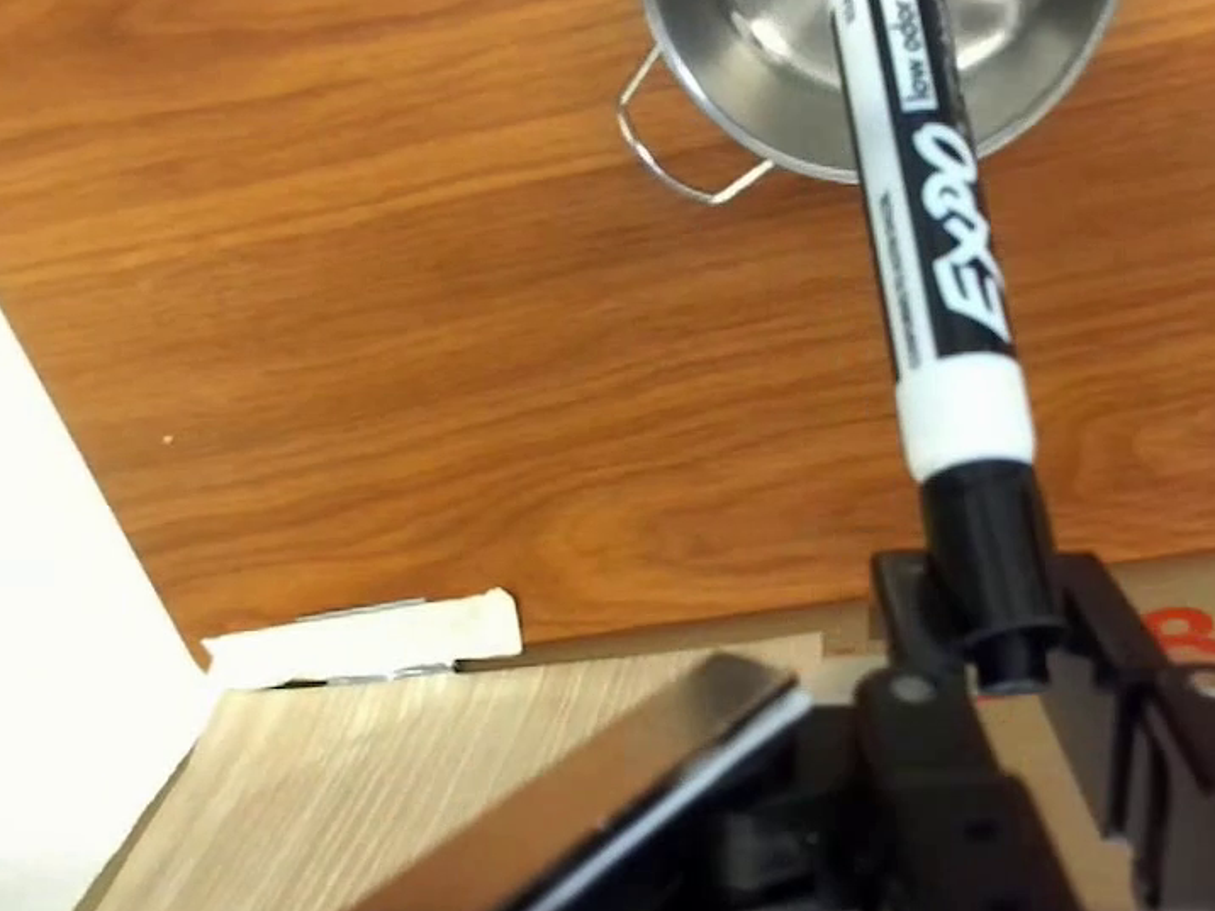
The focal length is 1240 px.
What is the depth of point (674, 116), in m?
0.339
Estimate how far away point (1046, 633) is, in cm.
15.6
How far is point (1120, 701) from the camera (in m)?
0.134
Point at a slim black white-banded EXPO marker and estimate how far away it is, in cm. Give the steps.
Position in the image: (942, 285)
Endpoints: (882, 304), (1004, 282)
Span in the image = sqrt((1004 - 882)**2 + (304 - 282)**2) = 124 px
True span ~ 1.8 cm
Distance = focal length * true span / span in the image = 1240 * 1.8 / 124 = 18.0 cm
